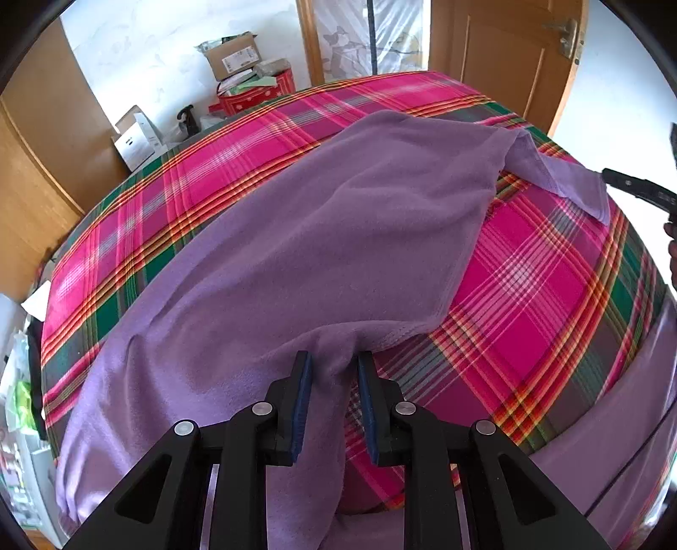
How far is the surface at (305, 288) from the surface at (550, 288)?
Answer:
They're about 0.177 metres apart.
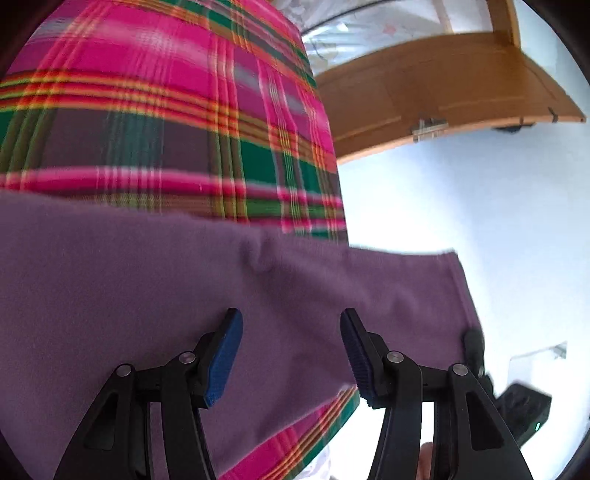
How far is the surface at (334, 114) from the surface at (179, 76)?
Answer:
They're about 1.266 metres apart.
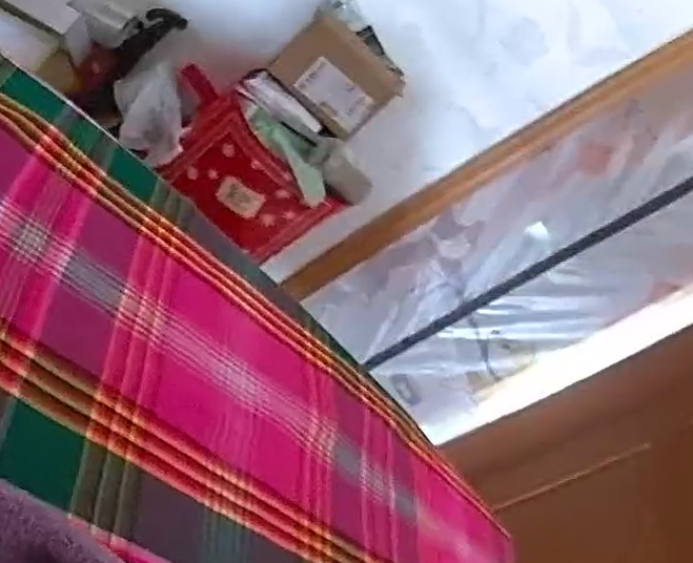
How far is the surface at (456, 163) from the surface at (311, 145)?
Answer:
They're about 0.360 metres apart.
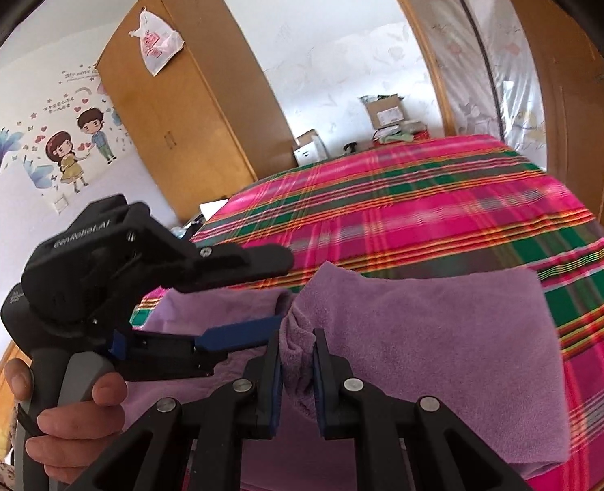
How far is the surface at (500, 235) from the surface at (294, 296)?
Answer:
They're about 0.239 metres apart.
